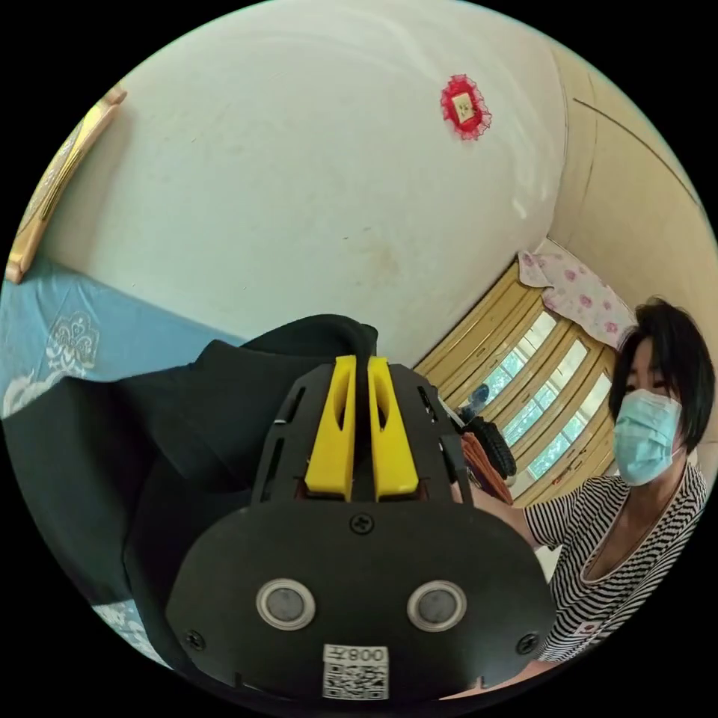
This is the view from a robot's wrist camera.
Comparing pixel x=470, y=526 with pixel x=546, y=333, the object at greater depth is pixel x=546, y=333.
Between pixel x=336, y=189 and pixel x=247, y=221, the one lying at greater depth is pixel x=336, y=189.
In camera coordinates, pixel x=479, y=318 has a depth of 131.0 cm.
